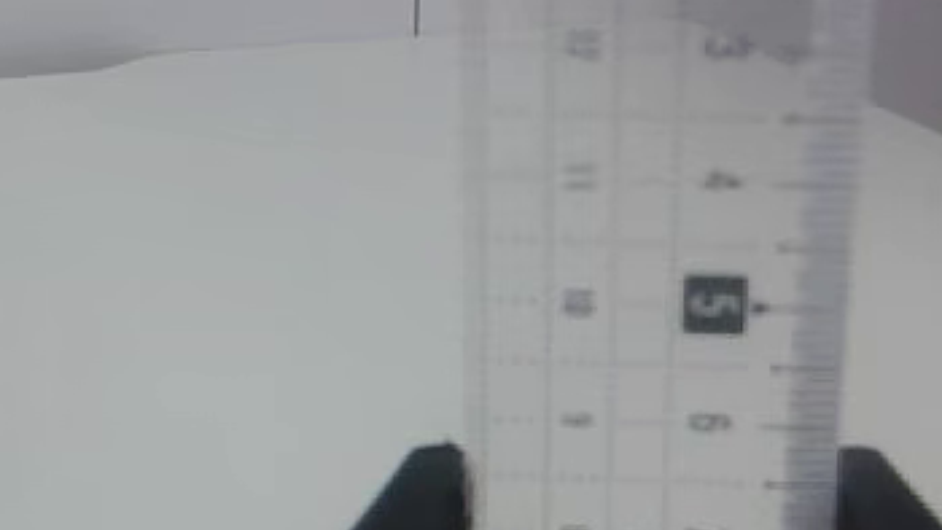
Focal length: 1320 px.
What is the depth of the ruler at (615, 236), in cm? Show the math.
Actual size ≈ 3.0 cm
Edge pixels: (469, 236), (846, 236)
Apparent size = 846 − 469 = 377 px
Depth = focal length × actual size / apparent size = 1320 × 3.0 / 377 = 10.5 cm
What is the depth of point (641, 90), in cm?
10.1
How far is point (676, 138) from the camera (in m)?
0.102
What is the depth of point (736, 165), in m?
0.102
